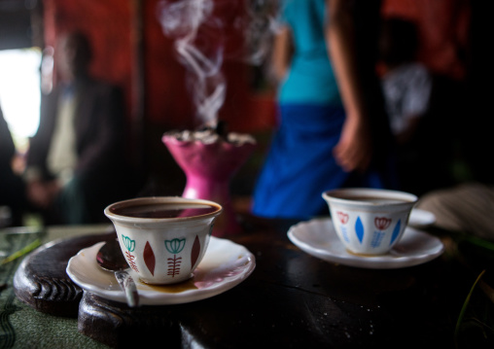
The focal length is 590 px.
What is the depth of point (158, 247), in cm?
35.3
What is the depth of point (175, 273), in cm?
36.3
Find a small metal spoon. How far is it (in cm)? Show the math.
Pixel: (119, 268)
Edges: (104, 244), (137, 305)
Size in pixels = sqrt((137 - 104)**2 + (305 - 244)**2) = 69 px
Real size ~ 4.5 cm
Distance = focal length * real size / size in pixels = 590 * 4.5 / 69 = 38.5 cm
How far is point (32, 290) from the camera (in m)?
0.380
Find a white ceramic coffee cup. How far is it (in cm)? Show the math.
Pixel: (162, 237)
Edges: (117, 234), (208, 240)
Size in pixels = sqrt((208 - 117)**2 + (240 - 234)**2) = 91 px
Real size ~ 5.5 cm
Distance = focal length * real size / size in pixels = 590 * 5.5 / 91 = 35.7 cm
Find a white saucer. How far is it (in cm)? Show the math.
Pixel: (196, 288)
Edges: (72, 280), (255, 266)
Size in pixels = sqrt((255 - 72)**2 + (280 - 266)**2) = 184 px
Real size ~ 11.3 cm
Distance = focal length * real size / size in pixels = 590 * 11.3 / 184 = 36.2 cm
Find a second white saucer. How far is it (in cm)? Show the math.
Pixel: (336, 252)
Edges: (288, 236), (440, 254)
Size in pixels = sqrt((440 - 288)**2 + (254 - 236)**2) = 153 px
Real size ~ 11.6 cm
Distance = focal length * real size / size in pixels = 590 * 11.6 / 153 = 44.7 cm
